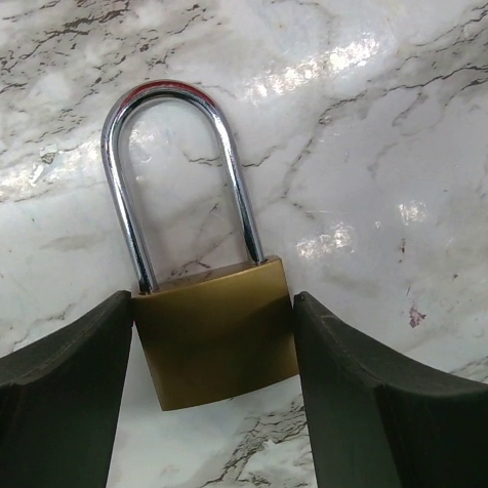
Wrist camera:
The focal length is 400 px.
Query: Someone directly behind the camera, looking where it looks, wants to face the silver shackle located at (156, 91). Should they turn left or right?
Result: left
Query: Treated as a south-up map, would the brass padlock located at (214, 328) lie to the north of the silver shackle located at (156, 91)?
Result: yes
